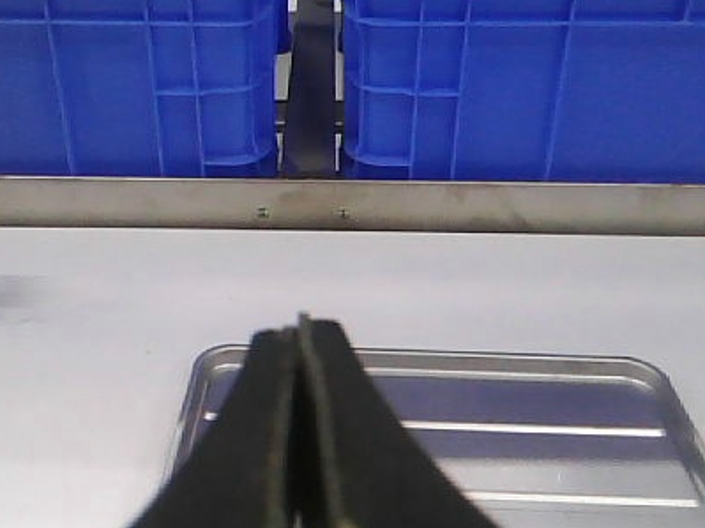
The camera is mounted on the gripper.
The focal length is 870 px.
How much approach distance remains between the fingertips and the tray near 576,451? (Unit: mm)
226mm
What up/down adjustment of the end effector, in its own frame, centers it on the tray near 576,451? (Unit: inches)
down: 7.6in
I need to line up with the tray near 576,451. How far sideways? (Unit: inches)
right: 5.0in
